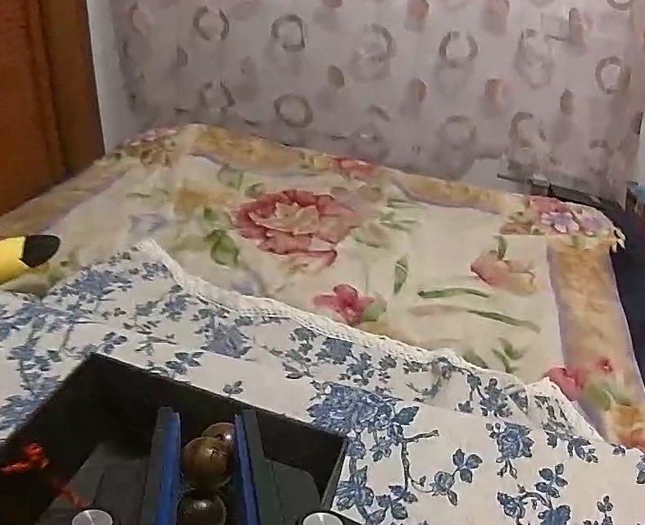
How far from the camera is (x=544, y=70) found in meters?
1.688

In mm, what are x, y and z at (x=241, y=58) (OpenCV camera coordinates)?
(-296, -831, 1923)

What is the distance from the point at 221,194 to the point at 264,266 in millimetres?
319

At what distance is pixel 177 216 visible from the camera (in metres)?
1.034

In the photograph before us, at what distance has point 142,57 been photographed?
6.531ft

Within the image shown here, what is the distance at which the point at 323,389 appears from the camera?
290 mm

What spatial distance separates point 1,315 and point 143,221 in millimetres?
688

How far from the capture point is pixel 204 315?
66.2 centimetres

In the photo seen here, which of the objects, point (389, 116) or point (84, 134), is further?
point (389, 116)

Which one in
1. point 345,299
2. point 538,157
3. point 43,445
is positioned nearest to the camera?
point 43,445

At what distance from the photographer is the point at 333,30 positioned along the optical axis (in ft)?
5.916

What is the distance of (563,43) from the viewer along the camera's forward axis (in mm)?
1612

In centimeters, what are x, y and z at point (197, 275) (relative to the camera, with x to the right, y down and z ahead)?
(-21.5, 2.1, 85.7)

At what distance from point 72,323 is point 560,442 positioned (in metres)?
0.328

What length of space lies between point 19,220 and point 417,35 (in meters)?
1.515

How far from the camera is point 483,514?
0.224 metres

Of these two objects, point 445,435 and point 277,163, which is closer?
point 445,435
